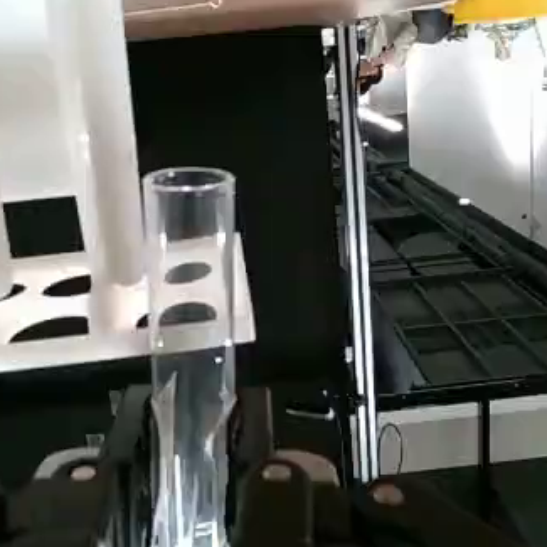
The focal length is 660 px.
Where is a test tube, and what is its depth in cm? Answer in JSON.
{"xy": [189, 202], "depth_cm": 12.6}
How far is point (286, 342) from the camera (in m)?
1.506
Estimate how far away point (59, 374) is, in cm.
150.9
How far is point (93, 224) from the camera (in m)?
0.130
